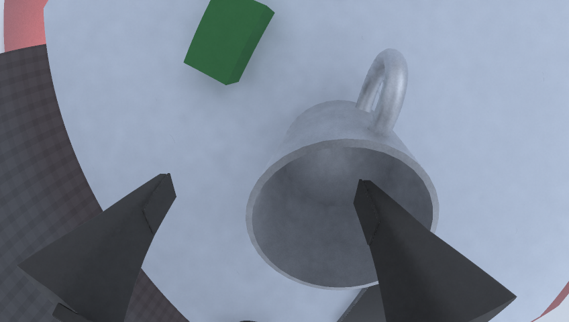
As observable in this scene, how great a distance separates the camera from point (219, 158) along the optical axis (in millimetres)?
185

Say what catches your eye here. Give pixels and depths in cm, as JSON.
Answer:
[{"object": "mug", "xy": [324, 183], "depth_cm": 17.2}, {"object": "block", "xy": [227, 38], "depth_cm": 12.3}]

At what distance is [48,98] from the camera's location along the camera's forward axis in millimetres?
270

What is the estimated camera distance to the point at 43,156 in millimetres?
261

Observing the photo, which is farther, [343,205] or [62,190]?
[62,190]

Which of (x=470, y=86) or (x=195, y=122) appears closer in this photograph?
(x=470, y=86)

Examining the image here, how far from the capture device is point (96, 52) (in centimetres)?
16.3

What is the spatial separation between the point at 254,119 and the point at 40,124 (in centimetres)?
46.1

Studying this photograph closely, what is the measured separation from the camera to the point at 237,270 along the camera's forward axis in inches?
9.74

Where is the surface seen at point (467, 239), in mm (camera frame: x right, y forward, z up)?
(189, 173, -81)

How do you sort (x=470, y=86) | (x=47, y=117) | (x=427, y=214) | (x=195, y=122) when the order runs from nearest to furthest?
1. (x=427, y=214)
2. (x=470, y=86)
3. (x=195, y=122)
4. (x=47, y=117)

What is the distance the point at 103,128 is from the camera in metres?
0.201

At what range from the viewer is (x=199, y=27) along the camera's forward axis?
12.2 centimetres

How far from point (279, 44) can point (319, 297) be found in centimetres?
27.1

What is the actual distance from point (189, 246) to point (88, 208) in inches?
12.58

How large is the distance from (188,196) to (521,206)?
355mm

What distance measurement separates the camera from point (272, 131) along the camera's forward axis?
16.7 cm

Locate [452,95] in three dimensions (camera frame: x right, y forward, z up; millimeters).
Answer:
(121, 128, 47)
